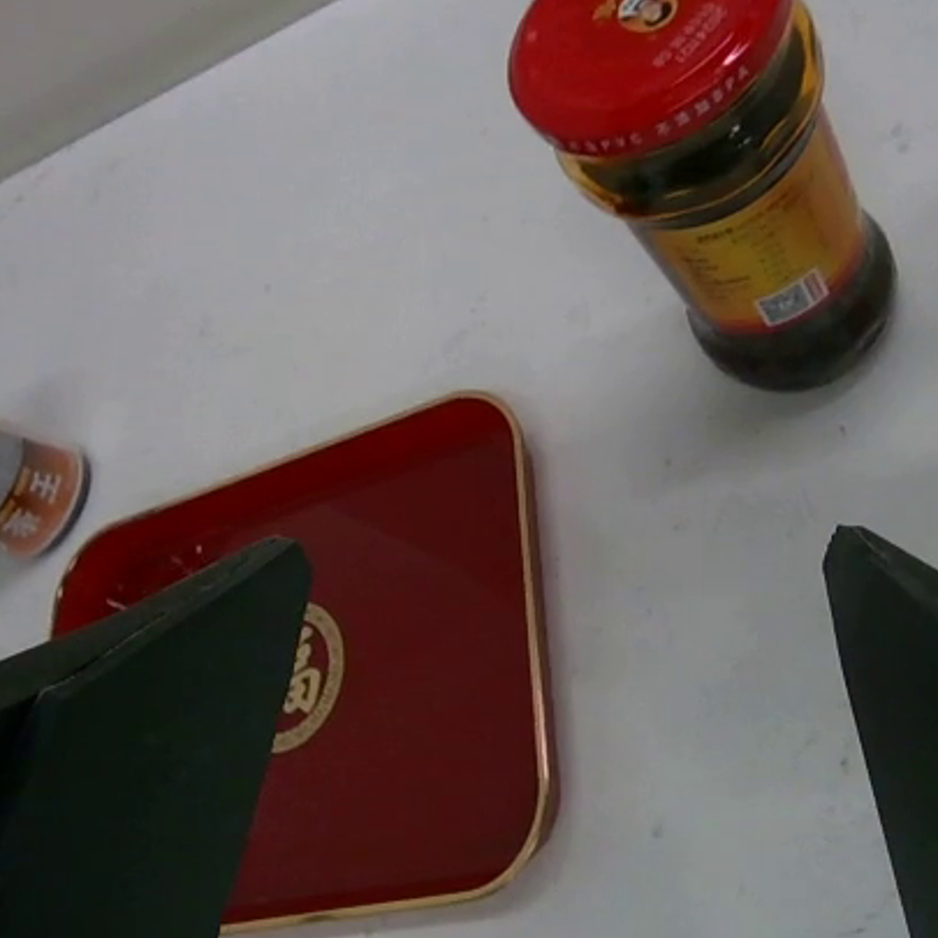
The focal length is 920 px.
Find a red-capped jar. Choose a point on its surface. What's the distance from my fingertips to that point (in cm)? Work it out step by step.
Where the fingertips would meet: pixel (564, 552), depth ≈ 14.9 cm
Red-capped jar: pixel (665, 61), depth ≈ 18.5 cm
Forward = object depth − fingertip depth = 18.5 − 14.9 = 3.6 cm
Right of the fingertips ≈ 1.9 cm
Down from the fingertips ≈ -9.5 cm
Total distance = √(forward² + right² + down²) = √(3.6² + 1.9² + (-9.5)²) = 10.3 cm
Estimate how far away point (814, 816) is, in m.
0.243
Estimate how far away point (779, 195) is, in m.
0.215
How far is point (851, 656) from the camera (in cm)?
13.6
